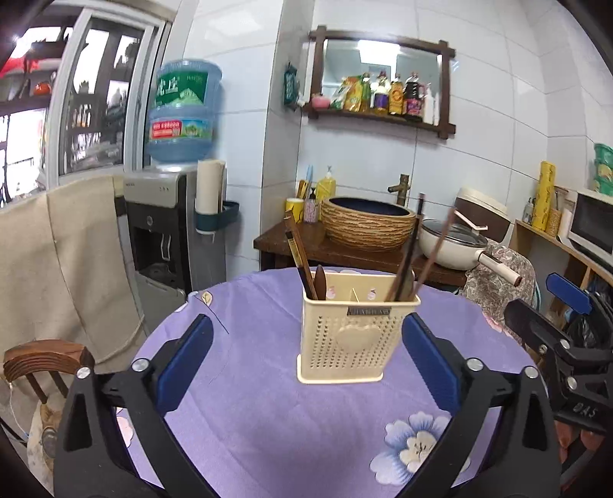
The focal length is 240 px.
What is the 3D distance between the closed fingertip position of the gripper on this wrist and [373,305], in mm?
143

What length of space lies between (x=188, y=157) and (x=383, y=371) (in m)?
0.835

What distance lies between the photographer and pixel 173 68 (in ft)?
1.696

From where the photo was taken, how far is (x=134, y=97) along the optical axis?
1.997 ft

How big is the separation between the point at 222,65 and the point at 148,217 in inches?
26.53

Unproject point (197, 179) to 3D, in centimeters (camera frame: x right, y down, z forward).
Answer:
(-33.5, -20.9, 65.4)

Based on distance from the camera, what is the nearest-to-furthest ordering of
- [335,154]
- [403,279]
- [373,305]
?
1. [373,305]
2. [403,279]
3. [335,154]

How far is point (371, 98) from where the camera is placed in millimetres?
907

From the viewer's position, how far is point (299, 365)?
32.8 centimetres

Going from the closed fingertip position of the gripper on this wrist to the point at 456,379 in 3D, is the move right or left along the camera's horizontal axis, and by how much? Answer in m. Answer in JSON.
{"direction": "right", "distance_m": 0.051}

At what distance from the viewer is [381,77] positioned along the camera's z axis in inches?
33.81

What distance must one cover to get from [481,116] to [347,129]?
2.458 ft

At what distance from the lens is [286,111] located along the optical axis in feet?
2.931

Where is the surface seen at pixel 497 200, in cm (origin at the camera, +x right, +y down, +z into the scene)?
(102.8, -25.4, 94.0)

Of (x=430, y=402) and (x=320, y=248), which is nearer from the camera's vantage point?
(x=430, y=402)

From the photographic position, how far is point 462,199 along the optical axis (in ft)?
2.849

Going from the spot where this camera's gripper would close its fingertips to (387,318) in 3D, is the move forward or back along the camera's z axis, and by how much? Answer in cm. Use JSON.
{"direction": "forward", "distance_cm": 12.8}

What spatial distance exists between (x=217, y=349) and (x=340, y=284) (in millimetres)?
224

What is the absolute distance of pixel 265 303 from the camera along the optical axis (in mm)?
472

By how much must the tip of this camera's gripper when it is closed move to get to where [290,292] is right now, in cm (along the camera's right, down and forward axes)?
(-3.6, 6.4, 38.7)

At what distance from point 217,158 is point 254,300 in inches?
25.37

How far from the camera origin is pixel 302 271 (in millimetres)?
248

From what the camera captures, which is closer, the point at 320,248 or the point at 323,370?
the point at 323,370

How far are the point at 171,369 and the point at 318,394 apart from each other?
28.0 cm

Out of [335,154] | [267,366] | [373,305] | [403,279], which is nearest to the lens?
[373,305]

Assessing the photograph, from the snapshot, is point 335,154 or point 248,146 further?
point 335,154

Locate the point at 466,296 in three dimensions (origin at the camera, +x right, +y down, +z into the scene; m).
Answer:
(0.580, 0.177, 0.696)
